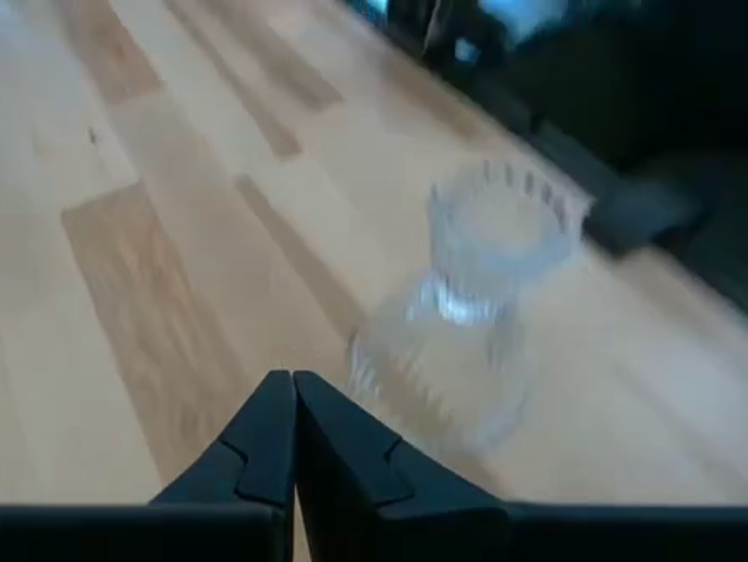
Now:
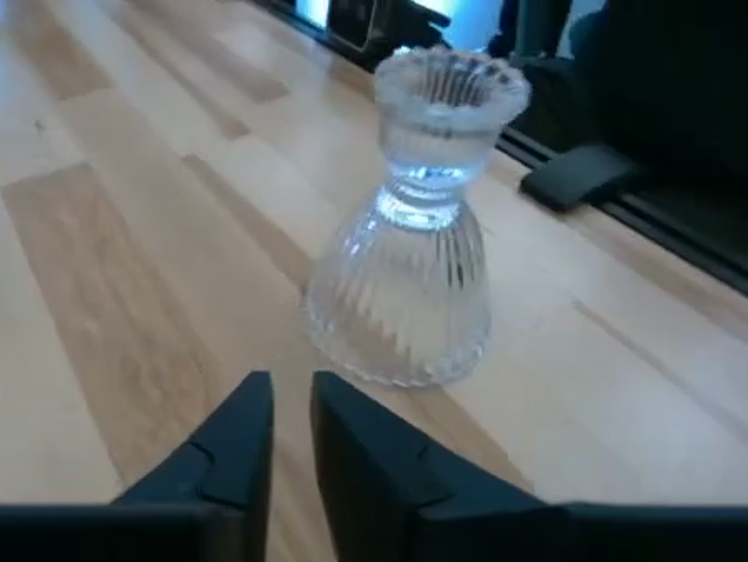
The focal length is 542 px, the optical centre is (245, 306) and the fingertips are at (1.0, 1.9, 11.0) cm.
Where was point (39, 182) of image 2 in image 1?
[96, 206]
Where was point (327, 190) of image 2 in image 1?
[380, 227]
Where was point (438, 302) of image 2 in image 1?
[478, 376]
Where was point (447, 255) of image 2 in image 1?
[488, 343]
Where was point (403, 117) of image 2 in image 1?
[448, 242]
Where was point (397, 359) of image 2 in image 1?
[438, 426]
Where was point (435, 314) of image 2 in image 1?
[474, 387]
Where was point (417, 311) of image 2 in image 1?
[457, 382]
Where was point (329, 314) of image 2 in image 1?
[376, 377]
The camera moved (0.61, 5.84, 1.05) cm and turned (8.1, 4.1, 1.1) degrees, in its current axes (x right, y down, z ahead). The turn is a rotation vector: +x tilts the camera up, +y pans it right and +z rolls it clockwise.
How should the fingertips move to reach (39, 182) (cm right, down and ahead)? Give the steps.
In image 1: (96, 206)
Lens distortion: small
Without the rotation = (96, 206) rotated by (-8.1, -4.1, -1.1) degrees = (55, 286)
Shift in y = 286 - 182 = 104 px
Pixels from centre = 286 - 306 = -20 px
Depth = (focal length * move down - pixels from centre * move ahead) / shift = (542 * 5.84 - (-20) * 1.05) / 104 = (3165.28 - (-21)) / 104 = 3186.28 / 104 = 30.6 cm
Right of the camera ≈ -11.8 cm
Down from the camera ≈ -7.1 cm
Offset = (right, down, depth) - fingertips = (-11.8, -7.1, 30.6) - (1.0, 1.9, 11.0) = (-12.8, -9.0, 19.6) cm
Is that point where the fingertips would close? no
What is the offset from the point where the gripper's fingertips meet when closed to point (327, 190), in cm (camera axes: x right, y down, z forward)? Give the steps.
In image 1: (380, 227)
Lens distortion: small
Without the rotation = (380, 227) rotated by (-8.1, -4.1, -1.1) degrees = (337, 303)
Shift in y = 303 - 190 = 113 px
Pixels from centre = 303 - 306 = -3 px
Depth = (focal length * move down - pixels from centre * move ahead) / shift = (542 * 5.84 - (-3) * 1.05) / 113 = (3165.28 - (-3.15)) / 113 = 3168.43 / 113 = 28.0 cm
Right of the camera = (x - centre x) * depth / focal length = (327 - 245) * 28.0 / 542 = 4.2 cm
Down from the camera = (y - centre y) * depth / focal length = (190 - 306) * 28.0 / 542 = -6.0 cm
Offset = (right, down, depth) - fingertips = (4.2, -6.0, 28.0) - (1.0, 1.9, 11.0) = (3.2, -7.9, 17.0) cm
Is that point where the fingertips would close? no
